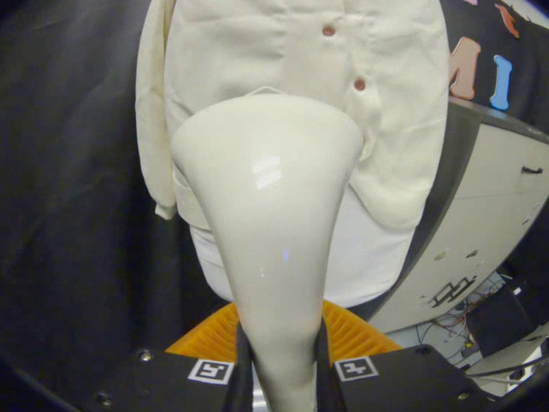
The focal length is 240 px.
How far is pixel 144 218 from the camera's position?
425 millimetres

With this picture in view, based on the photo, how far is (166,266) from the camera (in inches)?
19.35

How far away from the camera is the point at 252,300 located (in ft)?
0.327

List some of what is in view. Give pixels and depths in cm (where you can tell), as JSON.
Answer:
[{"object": "white cabinet", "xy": [493, 226]}, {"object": "dark box", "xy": [497, 324]}, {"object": "floor", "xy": [434, 334], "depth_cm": 84.7}]

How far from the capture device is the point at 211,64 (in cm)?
21.8

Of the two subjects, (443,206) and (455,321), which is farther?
(455,321)

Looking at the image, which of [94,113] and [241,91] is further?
[94,113]

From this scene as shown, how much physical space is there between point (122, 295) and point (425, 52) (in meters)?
0.698

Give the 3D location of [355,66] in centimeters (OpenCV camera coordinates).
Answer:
(8.8, -17.9, 21.4)

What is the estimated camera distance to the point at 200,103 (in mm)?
243

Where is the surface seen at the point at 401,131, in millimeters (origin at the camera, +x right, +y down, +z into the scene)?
(155, -105, 254)

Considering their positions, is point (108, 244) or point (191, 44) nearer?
point (191, 44)

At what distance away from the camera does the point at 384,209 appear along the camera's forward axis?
299 mm

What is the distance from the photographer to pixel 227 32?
19.6cm

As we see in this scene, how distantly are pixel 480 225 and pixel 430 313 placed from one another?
59.7cm

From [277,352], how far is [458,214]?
0.395 metres

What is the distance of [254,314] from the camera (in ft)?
0.328

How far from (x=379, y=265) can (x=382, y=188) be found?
15.1 cm
